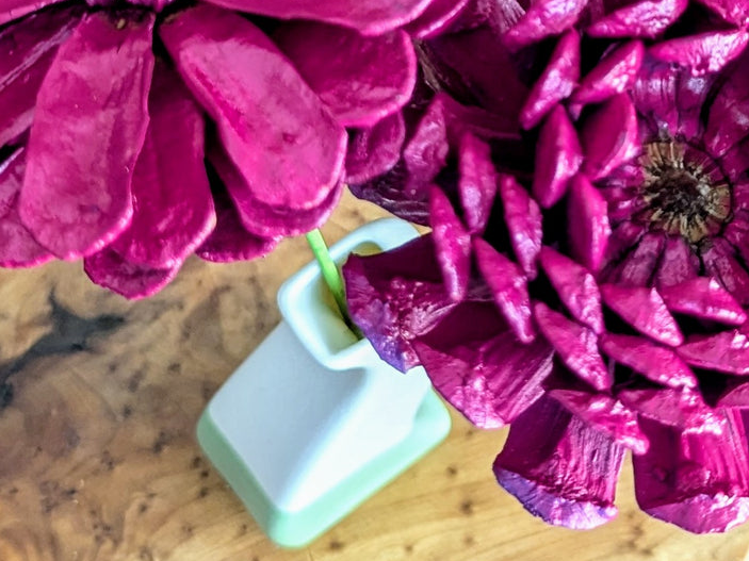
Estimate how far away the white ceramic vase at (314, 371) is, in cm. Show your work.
Opposite edges: (407, 223), (279, 544)
Physical span ~ 13.0 cm
Apparent span = sqrt((407 - 279)**2 + (544 - 223)**2) = 346 px
Focal length ~ 1250 px
Distance from the camera = focal length * physical span / apparent span = 1250 * 13.0 / 346 = 47.0 cm
